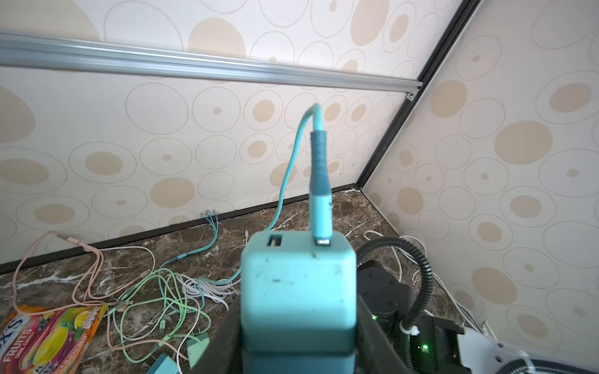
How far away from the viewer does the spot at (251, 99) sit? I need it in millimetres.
491 mm.

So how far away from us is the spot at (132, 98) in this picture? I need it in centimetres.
38.0 cm.

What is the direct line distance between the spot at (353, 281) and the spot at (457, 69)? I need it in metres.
0.816 m.

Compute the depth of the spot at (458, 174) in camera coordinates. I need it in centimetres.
67.2 cm.

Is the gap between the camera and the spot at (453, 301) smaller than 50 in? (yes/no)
Yes.

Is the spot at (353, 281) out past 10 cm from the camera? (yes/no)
No.

